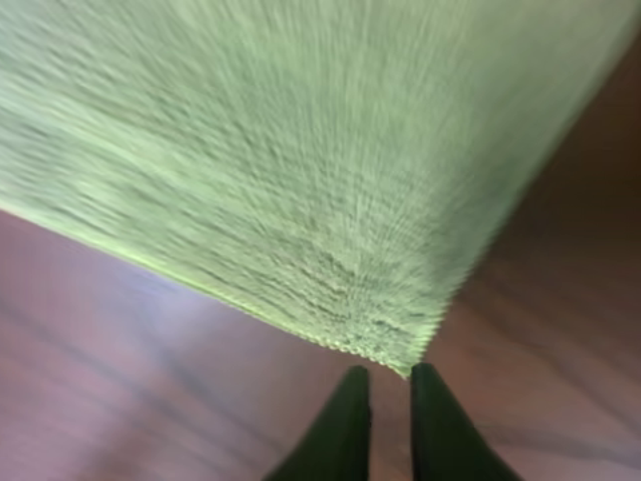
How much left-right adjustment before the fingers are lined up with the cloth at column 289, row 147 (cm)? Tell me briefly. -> 2.6 cm left, more or less.
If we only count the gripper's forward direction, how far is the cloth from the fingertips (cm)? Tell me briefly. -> About 4.7 cm, forward only.
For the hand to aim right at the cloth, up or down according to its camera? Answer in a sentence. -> Go up to aim at the cloth.
